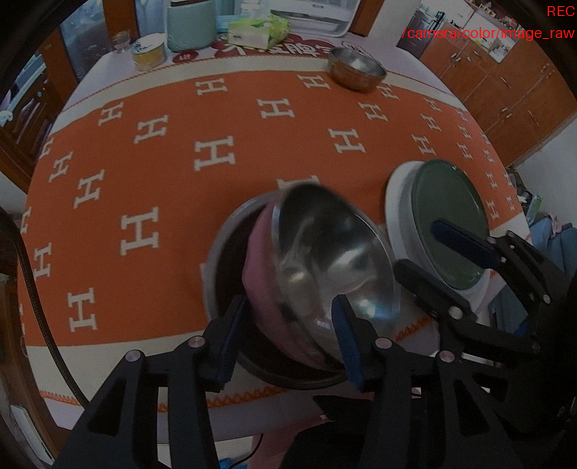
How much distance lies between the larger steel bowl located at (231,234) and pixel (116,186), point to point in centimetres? 17.1
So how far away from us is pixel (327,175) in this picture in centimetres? 23.4
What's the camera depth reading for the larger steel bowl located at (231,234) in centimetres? 14.0
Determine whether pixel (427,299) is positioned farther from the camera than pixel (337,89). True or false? False
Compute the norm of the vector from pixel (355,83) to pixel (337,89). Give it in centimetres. 3.2
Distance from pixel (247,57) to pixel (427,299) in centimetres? 45.7
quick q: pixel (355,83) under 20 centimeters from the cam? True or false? False
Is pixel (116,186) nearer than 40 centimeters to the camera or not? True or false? True
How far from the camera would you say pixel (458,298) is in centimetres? 8.2
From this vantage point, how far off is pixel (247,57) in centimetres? 30.1
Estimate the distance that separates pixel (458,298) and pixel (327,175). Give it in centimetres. 18.7
